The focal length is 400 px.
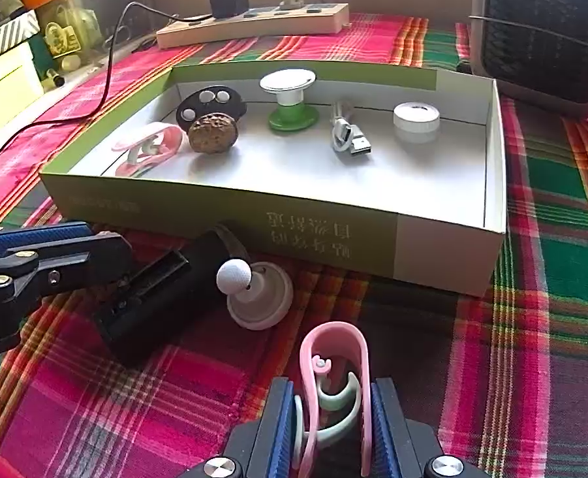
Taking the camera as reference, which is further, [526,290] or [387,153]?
[387,153]

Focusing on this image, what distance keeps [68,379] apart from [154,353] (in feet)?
0.140

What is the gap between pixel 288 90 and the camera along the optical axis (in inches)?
9.04

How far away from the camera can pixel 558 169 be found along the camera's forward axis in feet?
0.666

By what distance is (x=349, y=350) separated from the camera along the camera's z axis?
0.122 m

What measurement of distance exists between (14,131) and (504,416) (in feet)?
1.808

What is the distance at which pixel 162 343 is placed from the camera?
0.494ft

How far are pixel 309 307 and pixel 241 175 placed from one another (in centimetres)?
9.9

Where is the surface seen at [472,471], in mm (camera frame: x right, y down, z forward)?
(37, 48, 68)

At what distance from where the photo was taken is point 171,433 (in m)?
0.123

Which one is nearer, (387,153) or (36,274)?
(36,274)

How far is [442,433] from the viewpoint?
111mm

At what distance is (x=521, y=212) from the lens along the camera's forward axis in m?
0.178

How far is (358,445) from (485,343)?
60 mm

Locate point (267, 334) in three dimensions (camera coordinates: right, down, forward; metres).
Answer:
(-0.010, 0.035, 0.148)

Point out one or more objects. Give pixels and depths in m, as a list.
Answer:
- white knobbed stand (259, 296): 0.141 m
- pink clip (338, 331): 0.122 m
- black rectangular holder (161, 302): 0.143 m

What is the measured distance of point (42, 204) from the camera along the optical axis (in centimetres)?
25.0
